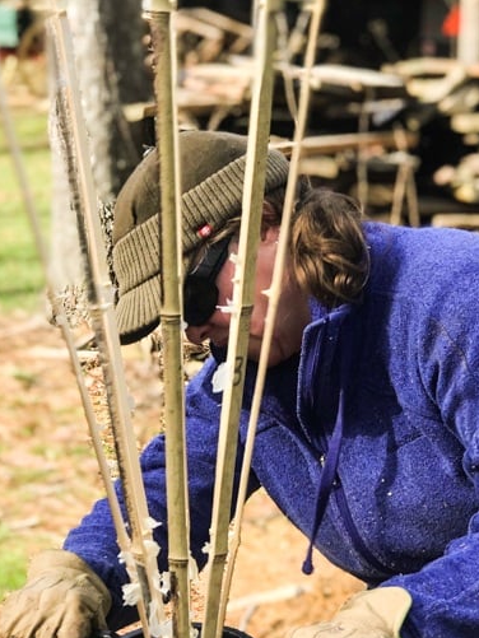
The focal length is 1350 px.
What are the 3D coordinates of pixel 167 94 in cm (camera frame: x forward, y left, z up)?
(157, 8, 26)

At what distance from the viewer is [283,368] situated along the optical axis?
214 centimetres

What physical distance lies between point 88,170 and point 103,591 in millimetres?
769

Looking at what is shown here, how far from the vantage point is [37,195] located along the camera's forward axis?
40.2 ft

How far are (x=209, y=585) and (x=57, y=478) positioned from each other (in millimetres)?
4072

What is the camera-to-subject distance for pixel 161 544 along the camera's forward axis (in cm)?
244

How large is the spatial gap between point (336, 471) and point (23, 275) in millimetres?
7541

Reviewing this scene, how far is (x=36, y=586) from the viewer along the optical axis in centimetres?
209

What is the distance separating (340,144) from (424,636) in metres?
6.16

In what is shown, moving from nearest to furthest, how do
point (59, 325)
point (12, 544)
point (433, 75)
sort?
point (59, 325)
point (12, 544)
point (433, 75)

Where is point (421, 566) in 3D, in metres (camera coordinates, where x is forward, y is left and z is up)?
(2.14, -0.29, -0.39)

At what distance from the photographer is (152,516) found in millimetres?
2369

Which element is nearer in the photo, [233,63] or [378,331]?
[378,331]

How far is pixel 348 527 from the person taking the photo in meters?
2.13

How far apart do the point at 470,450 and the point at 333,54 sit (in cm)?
1590

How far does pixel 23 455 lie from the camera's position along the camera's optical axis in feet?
20.0

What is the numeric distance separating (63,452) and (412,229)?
421 centimetres

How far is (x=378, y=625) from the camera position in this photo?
1726 mm

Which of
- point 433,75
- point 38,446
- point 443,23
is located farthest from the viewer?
point 443,23

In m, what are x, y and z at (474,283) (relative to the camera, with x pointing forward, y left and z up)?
(1.90, -0.33, 0.05)

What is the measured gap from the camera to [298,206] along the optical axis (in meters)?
2.01

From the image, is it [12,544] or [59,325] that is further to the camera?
[12,544]

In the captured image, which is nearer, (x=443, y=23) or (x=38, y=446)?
(x=38, y=446)
